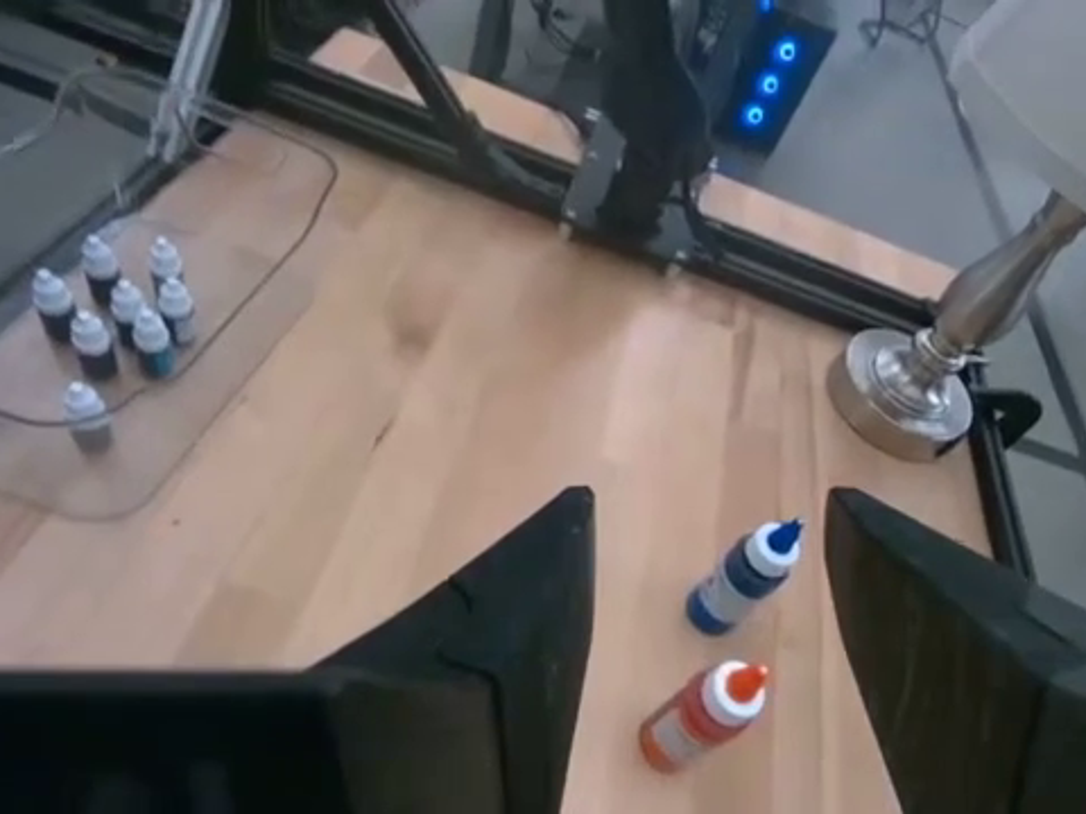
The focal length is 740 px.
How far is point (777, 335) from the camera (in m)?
0.69
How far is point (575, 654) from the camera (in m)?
0.09
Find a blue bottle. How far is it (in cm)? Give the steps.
Location: (747, 575)
Endpoints: (727, 553), (768, 595)
Size in pixels = √((768 − 727)² + (595 − 553)²) = 59 px
Physical size ≈ 3.3 cm
Depth = focal length × physical size / size in pixels = 740 × 3.3 / 59 = 41.4 cm
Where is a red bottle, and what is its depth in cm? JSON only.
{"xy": [707, 711], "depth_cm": 35.1}
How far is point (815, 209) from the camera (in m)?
2.60
